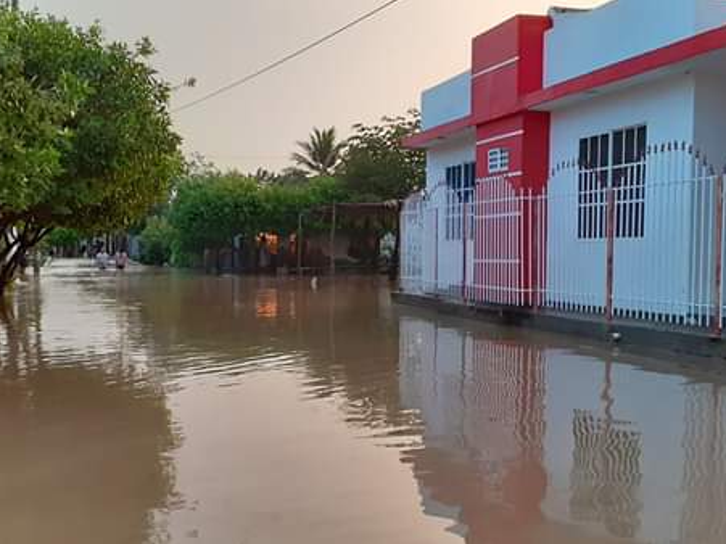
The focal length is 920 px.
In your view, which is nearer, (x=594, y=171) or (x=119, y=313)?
(x=594, y=171)

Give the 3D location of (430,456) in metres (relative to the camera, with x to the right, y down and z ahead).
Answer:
(0.43, 1.17, 5.86)

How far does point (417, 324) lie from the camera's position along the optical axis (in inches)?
578

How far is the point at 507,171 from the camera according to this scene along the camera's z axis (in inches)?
620

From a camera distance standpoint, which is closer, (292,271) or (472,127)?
(472,127)

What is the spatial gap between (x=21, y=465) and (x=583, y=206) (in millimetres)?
9336

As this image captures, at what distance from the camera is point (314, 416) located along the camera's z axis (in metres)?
7.12

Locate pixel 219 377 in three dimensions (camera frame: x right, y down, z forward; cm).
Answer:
(-144, 106, 912)

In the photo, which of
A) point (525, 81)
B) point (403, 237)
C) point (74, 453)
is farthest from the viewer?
point (403, 237)

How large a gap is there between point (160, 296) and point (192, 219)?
15294mm

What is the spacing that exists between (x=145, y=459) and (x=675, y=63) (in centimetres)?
861

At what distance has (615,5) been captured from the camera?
524 inches

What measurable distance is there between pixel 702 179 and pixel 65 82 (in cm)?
689

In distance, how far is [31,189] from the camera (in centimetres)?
821

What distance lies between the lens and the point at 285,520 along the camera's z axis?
14.8 ft

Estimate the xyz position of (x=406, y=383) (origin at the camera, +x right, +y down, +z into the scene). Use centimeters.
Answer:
(41, 105, 869)

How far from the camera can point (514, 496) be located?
4995mm

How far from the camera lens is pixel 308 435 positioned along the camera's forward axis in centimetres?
644

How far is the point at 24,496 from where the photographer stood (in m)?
4.85

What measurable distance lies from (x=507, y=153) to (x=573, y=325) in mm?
4451

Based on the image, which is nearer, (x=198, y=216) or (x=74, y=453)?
(x=74, y=453)

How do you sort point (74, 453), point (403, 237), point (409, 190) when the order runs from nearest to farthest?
point (74, 453), point (403, 237), point (409, 190)

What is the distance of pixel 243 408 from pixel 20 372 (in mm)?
3047
